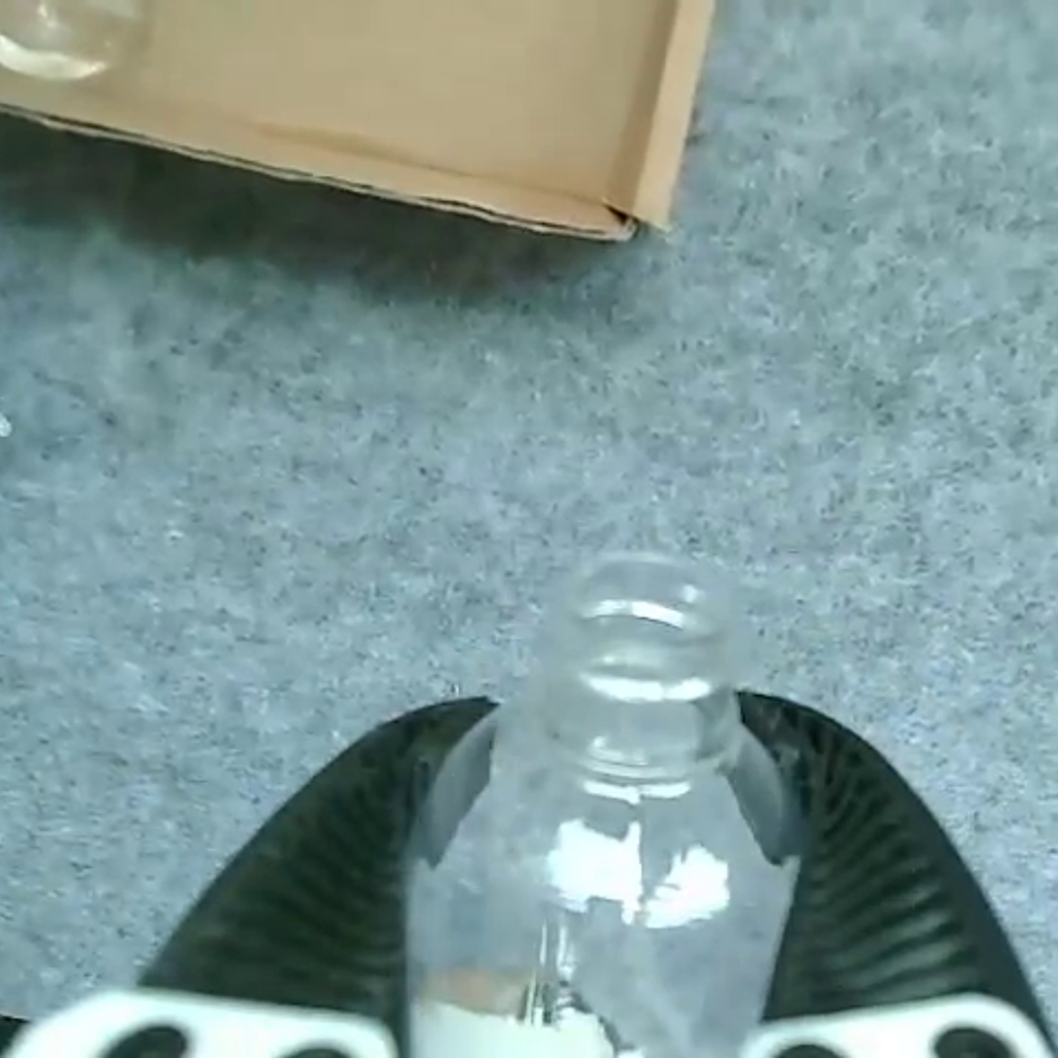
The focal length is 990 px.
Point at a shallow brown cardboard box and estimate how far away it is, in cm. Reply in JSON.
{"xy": [525, 111], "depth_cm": 18.7}
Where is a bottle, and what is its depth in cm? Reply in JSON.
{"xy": [36, 38], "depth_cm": 18.3}
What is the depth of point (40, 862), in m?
0.245
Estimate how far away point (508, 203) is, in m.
0.166
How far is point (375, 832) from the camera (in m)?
0.090
